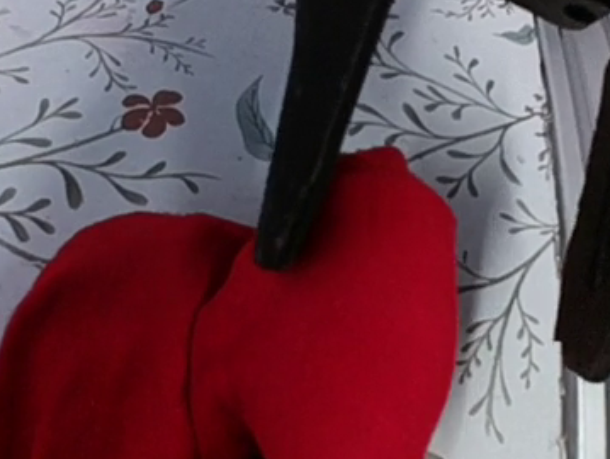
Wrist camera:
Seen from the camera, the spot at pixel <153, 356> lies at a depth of 10.2 cm.
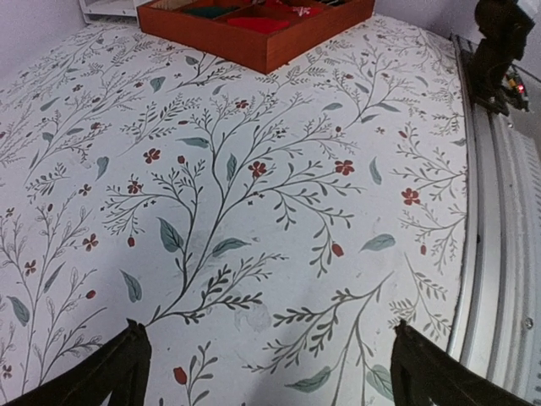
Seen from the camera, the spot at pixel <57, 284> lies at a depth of 16.9 cm.
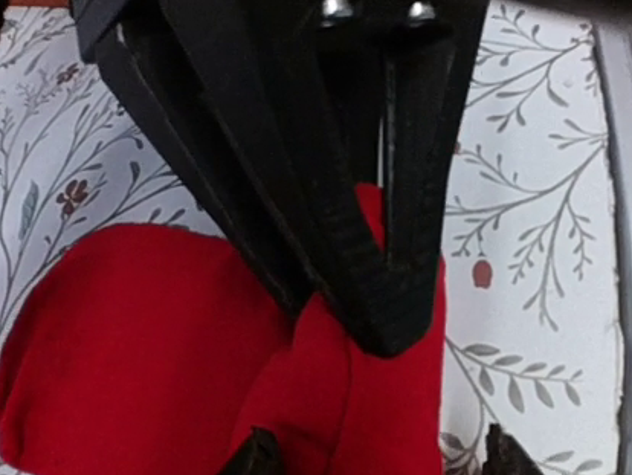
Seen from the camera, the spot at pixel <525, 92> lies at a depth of 16.3 cm.
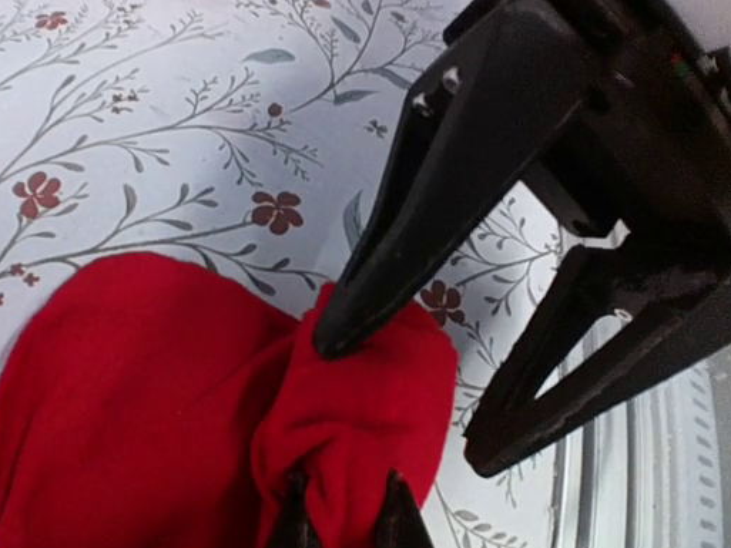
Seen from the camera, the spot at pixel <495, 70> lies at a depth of 7.4 cm.
